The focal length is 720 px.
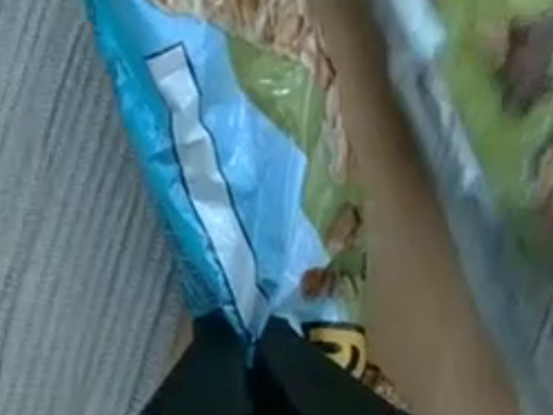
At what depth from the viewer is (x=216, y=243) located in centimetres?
9.4

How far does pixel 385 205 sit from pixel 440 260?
0.51 inches

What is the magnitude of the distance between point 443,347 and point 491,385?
0.011m

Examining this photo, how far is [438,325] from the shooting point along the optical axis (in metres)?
0.121

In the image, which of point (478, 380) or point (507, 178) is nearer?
point (507, 178)

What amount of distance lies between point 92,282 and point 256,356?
31 mm

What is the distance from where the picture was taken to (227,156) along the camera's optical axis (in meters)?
0.095

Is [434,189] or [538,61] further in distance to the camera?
[434,189]

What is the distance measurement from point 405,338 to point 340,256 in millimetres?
25

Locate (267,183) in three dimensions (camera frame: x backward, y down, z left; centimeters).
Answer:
(-9.7, -0.3, 0.1)

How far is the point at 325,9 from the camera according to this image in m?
0.117

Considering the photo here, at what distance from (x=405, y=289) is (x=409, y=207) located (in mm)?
13

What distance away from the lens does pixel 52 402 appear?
0.348 feet

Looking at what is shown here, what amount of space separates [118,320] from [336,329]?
3.3cm

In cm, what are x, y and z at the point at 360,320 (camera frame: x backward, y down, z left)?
(-10.5, 1.6, -1.2)

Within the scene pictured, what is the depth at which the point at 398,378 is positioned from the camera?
4.71 inches

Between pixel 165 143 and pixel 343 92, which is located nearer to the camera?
pixel 165 143

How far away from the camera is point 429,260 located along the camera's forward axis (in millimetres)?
121

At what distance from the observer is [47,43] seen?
4.21 inches

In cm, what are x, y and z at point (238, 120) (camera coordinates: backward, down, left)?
(-9.5, -1.1, 0.5)

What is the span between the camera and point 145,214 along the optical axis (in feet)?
0.361
